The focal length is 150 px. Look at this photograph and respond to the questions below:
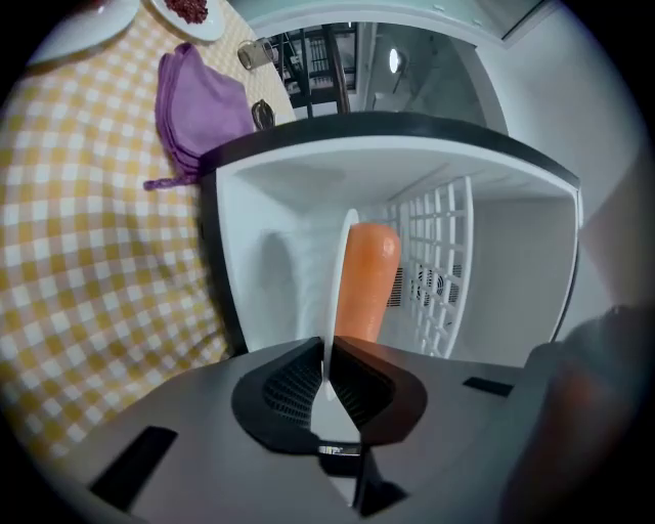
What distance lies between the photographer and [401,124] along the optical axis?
73 mm

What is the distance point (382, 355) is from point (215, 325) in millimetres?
142

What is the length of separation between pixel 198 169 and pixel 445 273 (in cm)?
26.6

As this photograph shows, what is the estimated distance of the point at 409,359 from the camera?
61 mm

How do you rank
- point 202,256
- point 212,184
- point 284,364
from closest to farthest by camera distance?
point 284,364
point 212,184
point 202,256

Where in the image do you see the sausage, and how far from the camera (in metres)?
(367, 281), 0.106 metres

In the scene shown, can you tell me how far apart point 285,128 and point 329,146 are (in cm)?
3.2

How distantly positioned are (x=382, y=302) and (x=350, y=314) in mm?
26

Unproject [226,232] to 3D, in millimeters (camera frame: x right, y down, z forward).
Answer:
(-70, -20, 97)

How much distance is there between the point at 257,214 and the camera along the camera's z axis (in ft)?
0.415

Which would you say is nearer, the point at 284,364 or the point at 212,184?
the point at 284,364

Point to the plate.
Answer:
[345,247]

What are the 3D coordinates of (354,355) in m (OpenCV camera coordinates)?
(0.015, 0.049, 0.072)

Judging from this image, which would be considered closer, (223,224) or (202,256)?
(223,224)

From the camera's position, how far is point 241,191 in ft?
0.335

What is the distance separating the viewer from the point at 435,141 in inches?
2.96

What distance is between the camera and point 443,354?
0.153 metres

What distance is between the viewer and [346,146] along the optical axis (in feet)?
0.267

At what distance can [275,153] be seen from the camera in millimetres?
83
